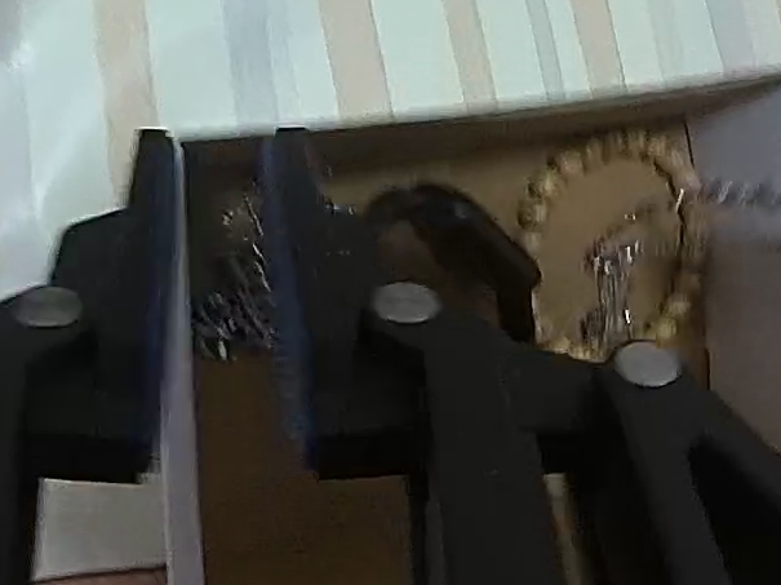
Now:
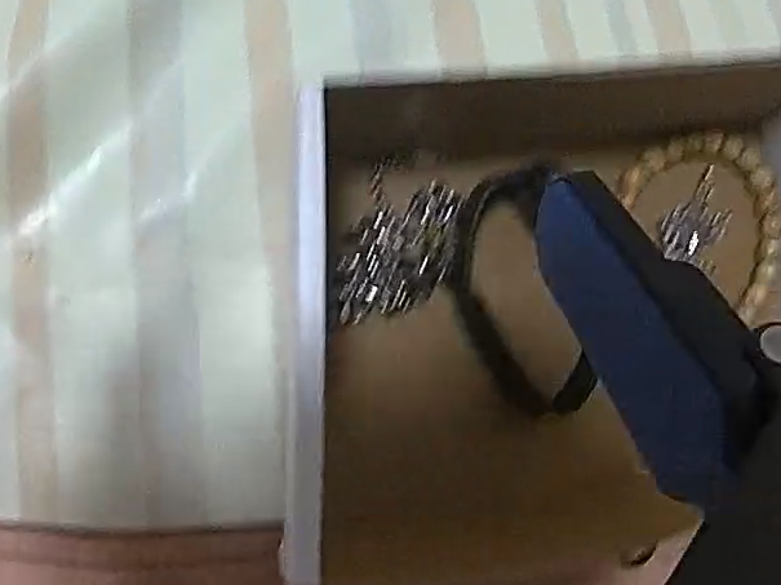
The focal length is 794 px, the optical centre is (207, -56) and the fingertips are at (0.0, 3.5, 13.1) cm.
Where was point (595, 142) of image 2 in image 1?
[502, 142]
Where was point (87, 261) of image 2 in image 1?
out of view
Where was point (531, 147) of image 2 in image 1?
[426, 157]
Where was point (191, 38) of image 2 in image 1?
[32, 25]
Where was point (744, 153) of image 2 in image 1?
[669, 152]
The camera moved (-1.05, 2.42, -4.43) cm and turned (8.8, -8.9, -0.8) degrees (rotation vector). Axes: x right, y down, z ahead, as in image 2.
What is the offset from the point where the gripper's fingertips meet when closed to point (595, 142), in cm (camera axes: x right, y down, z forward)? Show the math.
In image 1: (502, 142)
Lens distortion: significant, but it mostly cancels in the depth
With the camera's turn undone = (502, 142) rotated by (-8.8, 8.9, 0.8) degrees = (670, 305)
Shift in y = 305 − 142 = 163 px
Pixels from centre = 305 − (-56) = 361 px
Depth = (focal length × move down − pixels from centre × move ahead) ÷ shift = (794 × 2.42 − 361 × (-4.43)) ÷ 163 = (1921.48 − (-1599.23)) ÷ 163 = 3520.71 ÷ 163 = 21.6 cm
Right of the camera ≈ 11.8 cm
Down from the camera ≈ 6.0 cm
From the fingertips = (right, down, depth) − fingertips = (11.8, 6.0, 21.6) − (0.0, 3.5, 13.1) = (11.8, 2.5, 8.5) cm
If I closed now, would that point be between the fingertips? no
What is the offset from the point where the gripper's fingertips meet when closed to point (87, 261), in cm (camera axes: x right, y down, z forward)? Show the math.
In image 1: out of view, so can't triangulate
Depth ≈ 22.2 cm
Right of the camera ≈ -3.6 cm
Down from the camera ≈ 9.5 cm
From the fingertips = (right, down, depth) − fingertips = (-3.6, 9.5, 22.2) − (0.0, 3.5, 13.1) = (-3.6, 6.0, 9.1) cm
If I closed now, would that point be between the fingertips? no
